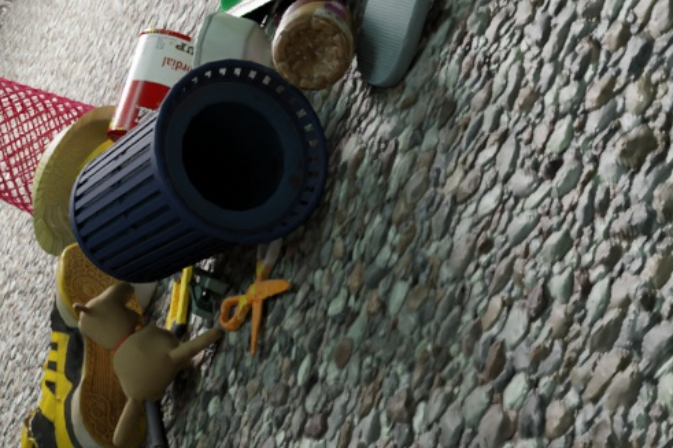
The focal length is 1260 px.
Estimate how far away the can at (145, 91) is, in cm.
133.3
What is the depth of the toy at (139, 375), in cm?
108.0
